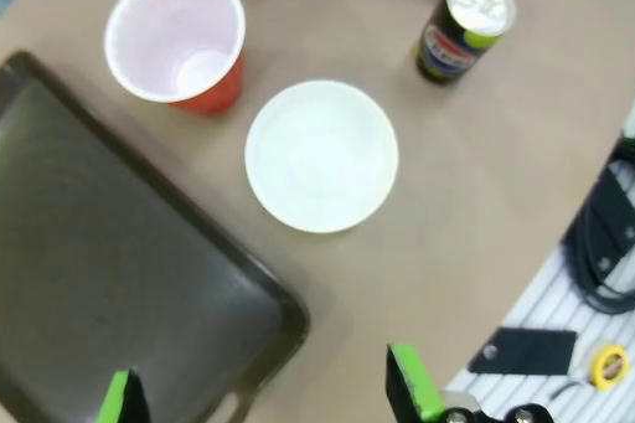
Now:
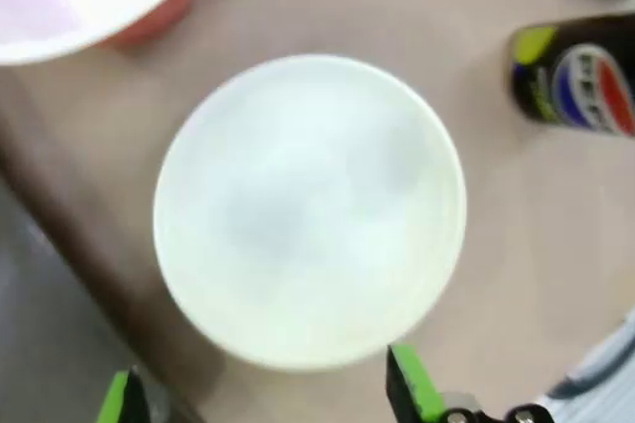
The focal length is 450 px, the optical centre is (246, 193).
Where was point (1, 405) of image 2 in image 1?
[171, 350]
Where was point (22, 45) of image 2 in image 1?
[186, 93]
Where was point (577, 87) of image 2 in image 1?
[432, 50]
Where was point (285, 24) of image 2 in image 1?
[289, 83]
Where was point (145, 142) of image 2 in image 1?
[236, 159]
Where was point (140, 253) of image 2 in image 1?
[246, 218]
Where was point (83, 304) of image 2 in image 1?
[219, 257]
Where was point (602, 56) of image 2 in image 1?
[432, 28]
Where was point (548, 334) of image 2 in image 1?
[524, 215]
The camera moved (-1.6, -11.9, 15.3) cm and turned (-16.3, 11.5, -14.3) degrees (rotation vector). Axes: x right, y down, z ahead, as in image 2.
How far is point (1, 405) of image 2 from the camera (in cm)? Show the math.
Same point in image 1: (171, 350)
Lens distortion: too large to triangulate
Estimated depth ≈ 20.9 cm
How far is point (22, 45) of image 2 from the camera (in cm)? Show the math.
Same point in image 1: (186, 93)
Lens distortion: too large to triangulate
Estimated depth ≈ 8.2 cm
